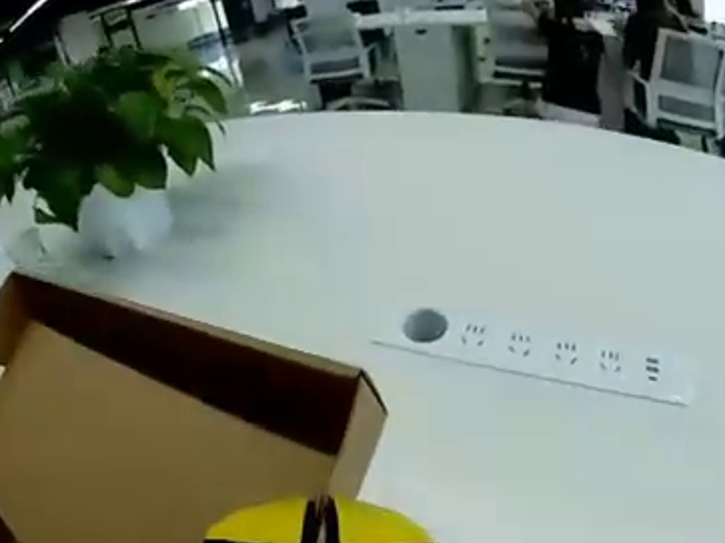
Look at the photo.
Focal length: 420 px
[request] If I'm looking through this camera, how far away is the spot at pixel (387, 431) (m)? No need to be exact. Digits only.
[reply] 0.30
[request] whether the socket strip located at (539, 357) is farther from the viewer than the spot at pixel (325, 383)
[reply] Yes.
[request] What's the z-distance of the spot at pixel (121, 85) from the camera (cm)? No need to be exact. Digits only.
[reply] 43
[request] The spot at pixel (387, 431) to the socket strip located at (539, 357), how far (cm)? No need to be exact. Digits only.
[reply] 14
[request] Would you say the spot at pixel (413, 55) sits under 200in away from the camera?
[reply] Yes.
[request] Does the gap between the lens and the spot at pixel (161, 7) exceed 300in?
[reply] No.
